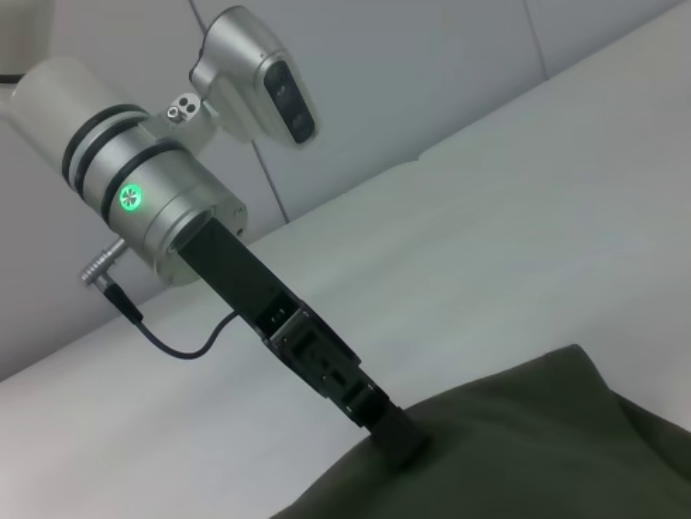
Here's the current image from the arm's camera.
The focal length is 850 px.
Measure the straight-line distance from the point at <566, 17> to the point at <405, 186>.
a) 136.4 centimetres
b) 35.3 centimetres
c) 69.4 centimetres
b
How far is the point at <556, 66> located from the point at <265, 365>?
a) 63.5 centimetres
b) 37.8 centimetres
a
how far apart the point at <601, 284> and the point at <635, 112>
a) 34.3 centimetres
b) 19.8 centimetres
a
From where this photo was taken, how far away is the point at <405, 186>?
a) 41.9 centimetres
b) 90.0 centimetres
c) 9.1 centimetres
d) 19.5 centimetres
b
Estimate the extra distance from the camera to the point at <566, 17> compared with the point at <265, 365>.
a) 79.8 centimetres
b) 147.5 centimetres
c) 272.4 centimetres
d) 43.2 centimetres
d
